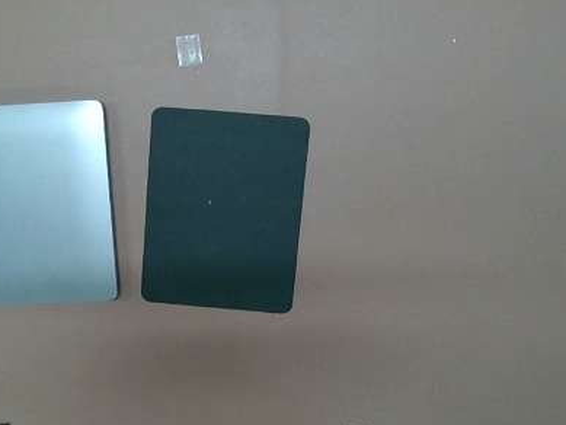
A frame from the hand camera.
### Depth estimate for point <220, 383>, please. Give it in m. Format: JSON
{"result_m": 0.612}

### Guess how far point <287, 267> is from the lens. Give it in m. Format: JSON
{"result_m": 0.600}

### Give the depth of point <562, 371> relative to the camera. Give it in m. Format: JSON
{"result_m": 0.638}

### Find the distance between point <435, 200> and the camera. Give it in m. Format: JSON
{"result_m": 0.604}

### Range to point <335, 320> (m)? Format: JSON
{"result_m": 0.612}

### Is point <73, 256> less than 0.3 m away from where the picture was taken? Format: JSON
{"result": false}

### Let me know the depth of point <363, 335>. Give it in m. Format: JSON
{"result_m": 0.617}

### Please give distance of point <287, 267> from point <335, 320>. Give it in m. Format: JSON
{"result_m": 0.079}

